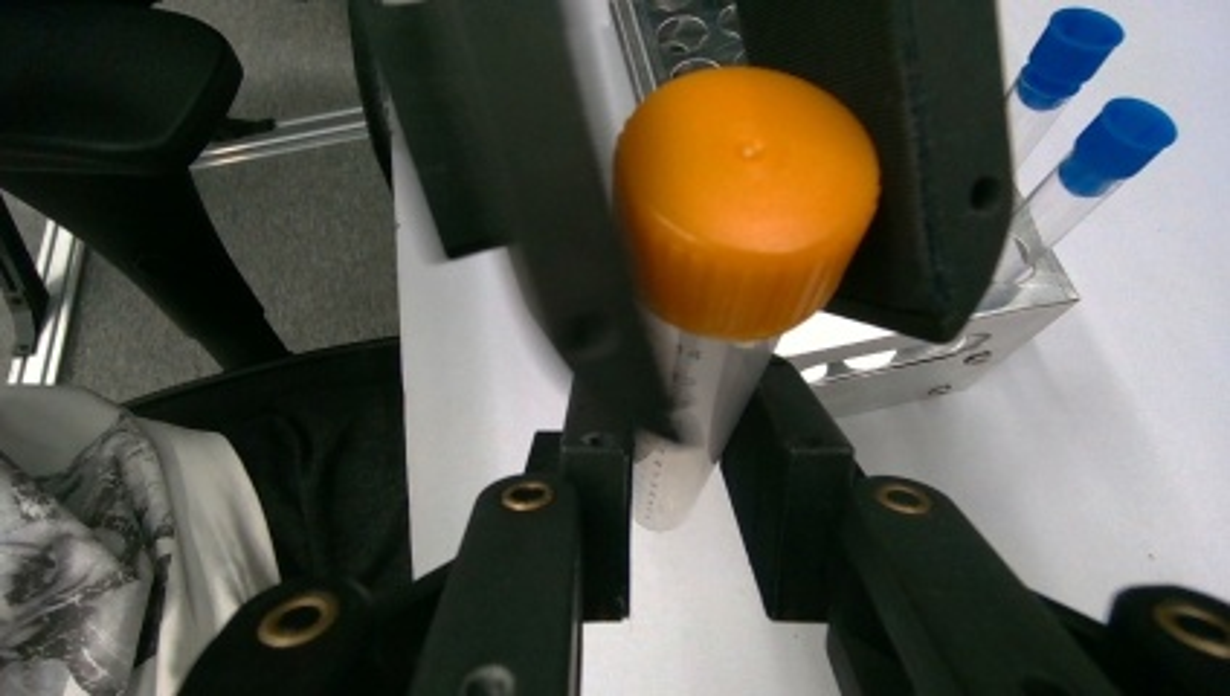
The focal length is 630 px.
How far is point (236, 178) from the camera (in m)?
1.213
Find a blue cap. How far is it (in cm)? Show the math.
Position in the image: (1129, 134)
Opposite edges: (1090, 126), (1135, 171)
Size in the image = √((1135 − 1090)² + (171 − 126)²) = 64 px
True size ≈ 1.4 cm
Distance from the camera = focal length × true size / size in the image = 630 × 1.4 / 64 = 13.8 cm
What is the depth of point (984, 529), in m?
0.223
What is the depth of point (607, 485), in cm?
7.6
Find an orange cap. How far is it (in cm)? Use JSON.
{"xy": [744, 152], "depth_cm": 4.7}
